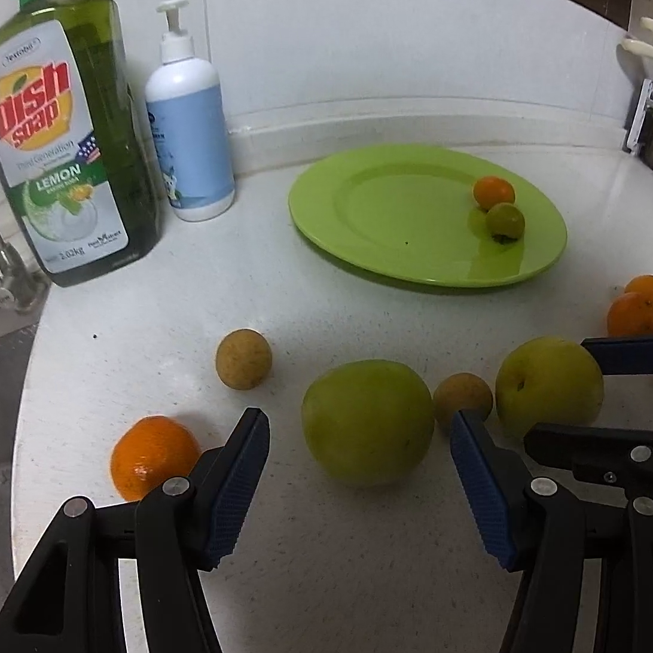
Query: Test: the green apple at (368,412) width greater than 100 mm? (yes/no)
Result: no
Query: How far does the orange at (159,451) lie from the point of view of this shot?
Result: 113 mm
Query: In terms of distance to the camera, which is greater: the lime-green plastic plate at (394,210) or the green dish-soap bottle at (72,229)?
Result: the lime-green plastic plate
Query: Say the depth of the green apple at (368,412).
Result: 116 mm
